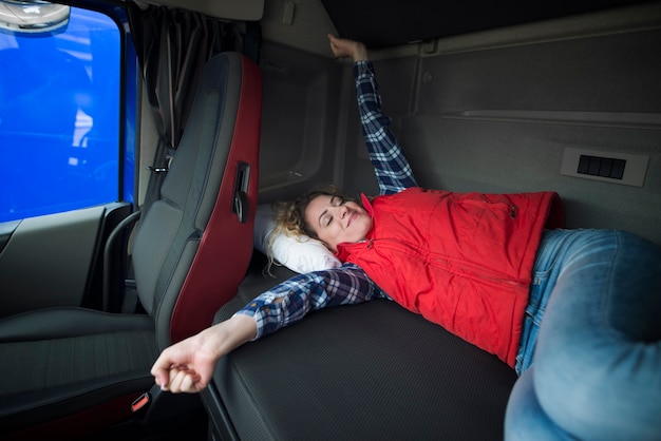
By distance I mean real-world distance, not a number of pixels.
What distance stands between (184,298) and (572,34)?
1.68 meters

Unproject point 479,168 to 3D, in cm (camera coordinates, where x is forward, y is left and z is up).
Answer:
(173, -68, 24)

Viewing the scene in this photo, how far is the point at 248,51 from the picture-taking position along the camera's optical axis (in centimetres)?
181

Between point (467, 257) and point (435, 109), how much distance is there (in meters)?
0.98

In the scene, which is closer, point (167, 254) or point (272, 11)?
point (167, 254)

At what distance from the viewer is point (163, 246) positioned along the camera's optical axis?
141 centimetres

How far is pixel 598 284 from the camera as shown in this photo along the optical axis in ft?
2.47

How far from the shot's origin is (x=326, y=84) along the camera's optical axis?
2244mm

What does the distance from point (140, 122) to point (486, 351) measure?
170 centimetres

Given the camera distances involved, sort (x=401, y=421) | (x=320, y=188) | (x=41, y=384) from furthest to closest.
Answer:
1. (x=320, y=188)
2. (x=41, y=384)
3. (x=401, y=421)

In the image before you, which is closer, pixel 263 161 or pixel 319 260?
pixel 319 260

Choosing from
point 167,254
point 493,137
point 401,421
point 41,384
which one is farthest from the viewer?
point 493,137

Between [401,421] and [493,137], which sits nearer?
[401,421]

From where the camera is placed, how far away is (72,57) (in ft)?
5.33

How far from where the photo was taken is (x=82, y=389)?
1051 millimetres

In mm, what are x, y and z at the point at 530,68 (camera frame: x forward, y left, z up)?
(1517, -802, 612)

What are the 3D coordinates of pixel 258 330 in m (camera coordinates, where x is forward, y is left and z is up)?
(1.03, 0.20, -0.30)

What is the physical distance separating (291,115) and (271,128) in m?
0.15

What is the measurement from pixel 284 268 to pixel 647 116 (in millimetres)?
1431

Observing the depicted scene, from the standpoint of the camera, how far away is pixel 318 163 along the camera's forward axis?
7.72ft

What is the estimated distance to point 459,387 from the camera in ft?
3.11

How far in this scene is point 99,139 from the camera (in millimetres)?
1761

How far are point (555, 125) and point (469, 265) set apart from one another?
2.44ft
